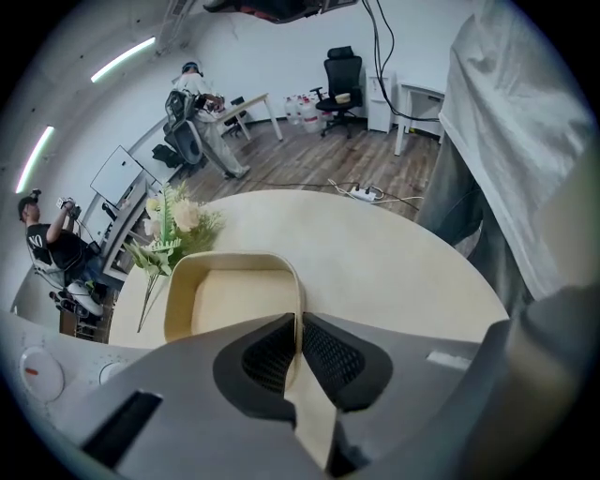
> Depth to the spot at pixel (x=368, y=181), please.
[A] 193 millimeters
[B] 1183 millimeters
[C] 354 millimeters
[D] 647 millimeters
[B] 1183 millimeters
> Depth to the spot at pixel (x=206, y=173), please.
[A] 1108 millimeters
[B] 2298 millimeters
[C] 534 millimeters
[B] 2298 millimeters
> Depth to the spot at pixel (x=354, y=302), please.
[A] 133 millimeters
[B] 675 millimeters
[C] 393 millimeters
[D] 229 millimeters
[A] 133 millimeters
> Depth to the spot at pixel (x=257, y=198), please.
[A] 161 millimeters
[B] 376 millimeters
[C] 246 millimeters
[C] 246 millimeters
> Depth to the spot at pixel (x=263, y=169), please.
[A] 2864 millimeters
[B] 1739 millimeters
[B] 1739 millimeters
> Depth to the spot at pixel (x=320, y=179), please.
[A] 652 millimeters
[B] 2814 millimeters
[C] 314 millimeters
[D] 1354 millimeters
[D] 1354 millimeters
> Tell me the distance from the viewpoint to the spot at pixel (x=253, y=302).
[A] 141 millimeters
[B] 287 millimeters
[A] 141 millimeters
